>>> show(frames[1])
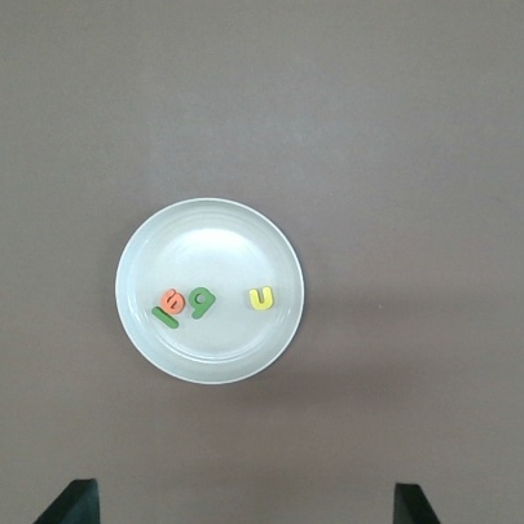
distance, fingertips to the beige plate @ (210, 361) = 39cm
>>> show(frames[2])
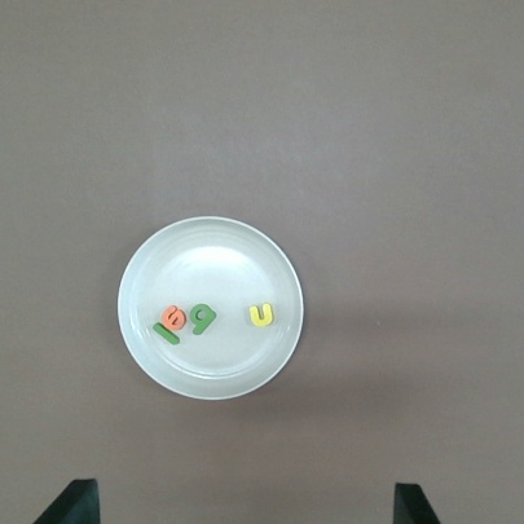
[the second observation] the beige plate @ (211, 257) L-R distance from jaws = left by 6cm
